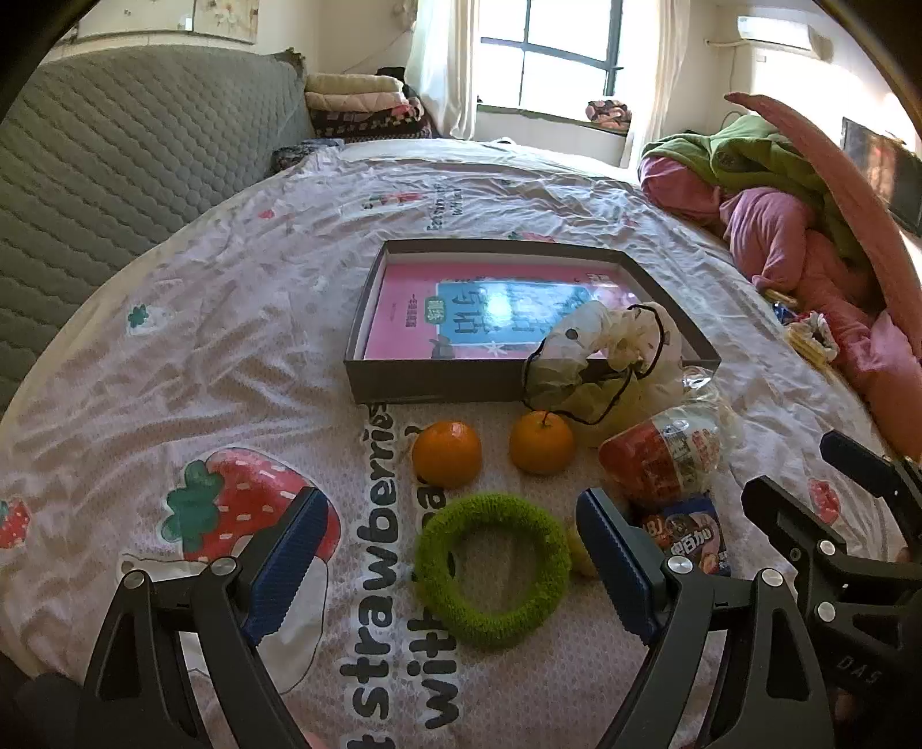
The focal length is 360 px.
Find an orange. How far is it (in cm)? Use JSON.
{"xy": [446, 451], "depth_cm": 19.4}
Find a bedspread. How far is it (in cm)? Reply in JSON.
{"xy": [206, 357], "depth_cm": 26.3}
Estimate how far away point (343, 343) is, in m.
0.292
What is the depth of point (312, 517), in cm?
10.0
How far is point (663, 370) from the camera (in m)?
0.189
